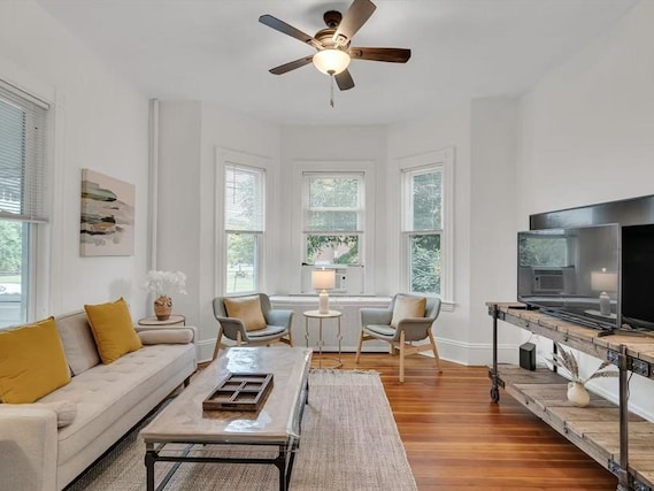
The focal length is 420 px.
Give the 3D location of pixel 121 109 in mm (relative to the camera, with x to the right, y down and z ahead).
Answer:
(-2012, -1327, 4039)

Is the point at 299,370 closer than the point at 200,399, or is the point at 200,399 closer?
the point at 200,399

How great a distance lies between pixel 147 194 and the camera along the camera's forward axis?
459 centimetres

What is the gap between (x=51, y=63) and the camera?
3.05 metres

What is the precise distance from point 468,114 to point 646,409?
10.5 ft

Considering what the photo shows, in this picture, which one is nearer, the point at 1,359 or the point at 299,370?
the point at 1,359

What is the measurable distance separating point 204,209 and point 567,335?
12.2ft

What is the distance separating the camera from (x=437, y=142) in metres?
4.97

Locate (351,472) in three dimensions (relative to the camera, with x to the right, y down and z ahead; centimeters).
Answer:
(14, 130, 238)

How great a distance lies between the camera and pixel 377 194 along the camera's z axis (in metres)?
5.43

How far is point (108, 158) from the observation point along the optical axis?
3.82 metres

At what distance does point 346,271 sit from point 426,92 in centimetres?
236

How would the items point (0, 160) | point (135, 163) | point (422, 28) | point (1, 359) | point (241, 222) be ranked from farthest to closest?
point (241, 222) → point (135, 163) → point (422, 28) → point (0, 160) → point (1, 359)

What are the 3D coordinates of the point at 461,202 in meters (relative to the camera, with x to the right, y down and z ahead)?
(1.53, -0.48, 4.73)

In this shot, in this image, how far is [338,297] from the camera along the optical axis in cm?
537

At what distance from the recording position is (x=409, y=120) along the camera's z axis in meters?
5.24

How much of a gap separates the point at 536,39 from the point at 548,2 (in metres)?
0.52

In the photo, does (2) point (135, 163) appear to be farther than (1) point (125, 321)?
Yes

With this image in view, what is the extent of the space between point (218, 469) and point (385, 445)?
1.05 m

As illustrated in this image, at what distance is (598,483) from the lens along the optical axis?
7.62 ft

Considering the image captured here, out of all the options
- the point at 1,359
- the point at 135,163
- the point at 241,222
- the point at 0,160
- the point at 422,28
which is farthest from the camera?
the point at 241,222

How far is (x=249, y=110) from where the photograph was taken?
4.97 metres

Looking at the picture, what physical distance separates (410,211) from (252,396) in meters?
3.62
